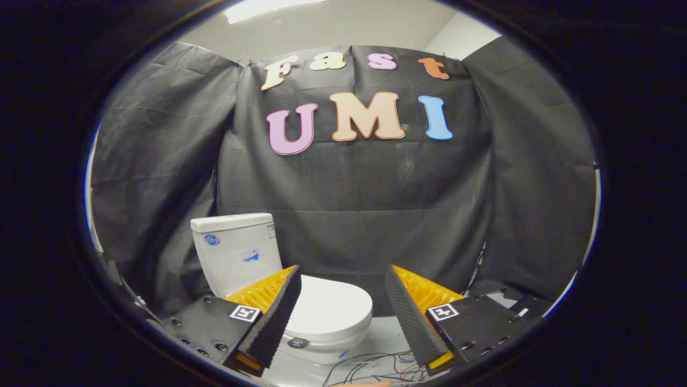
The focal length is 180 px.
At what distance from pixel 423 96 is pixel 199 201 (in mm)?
1363

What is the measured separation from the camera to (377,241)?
2.666ft

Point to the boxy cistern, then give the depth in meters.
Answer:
(236,250), 0.481 meters

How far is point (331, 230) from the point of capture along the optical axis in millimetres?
819

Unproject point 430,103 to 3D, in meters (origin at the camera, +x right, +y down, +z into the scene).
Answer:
(0.436, -0.586, 0.713)

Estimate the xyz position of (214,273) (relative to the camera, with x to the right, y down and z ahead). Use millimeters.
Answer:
(-411, 259, 378)

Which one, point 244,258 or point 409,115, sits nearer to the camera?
point 244,258

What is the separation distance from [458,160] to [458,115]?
0.31 m

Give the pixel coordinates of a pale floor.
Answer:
[386, 332]

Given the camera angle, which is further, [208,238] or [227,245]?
[227,245]

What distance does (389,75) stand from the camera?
0.71 metres

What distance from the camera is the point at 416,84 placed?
0.71 metres

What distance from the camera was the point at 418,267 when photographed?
0.80 metres

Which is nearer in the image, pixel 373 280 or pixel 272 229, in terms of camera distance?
pixel 272 229

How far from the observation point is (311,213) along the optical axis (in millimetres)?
822

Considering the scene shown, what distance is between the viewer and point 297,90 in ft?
2.47

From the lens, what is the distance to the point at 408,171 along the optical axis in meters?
0.77

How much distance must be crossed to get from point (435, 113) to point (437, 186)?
43.8 cm

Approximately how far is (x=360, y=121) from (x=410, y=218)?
576 millimetres

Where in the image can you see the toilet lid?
(333,309)
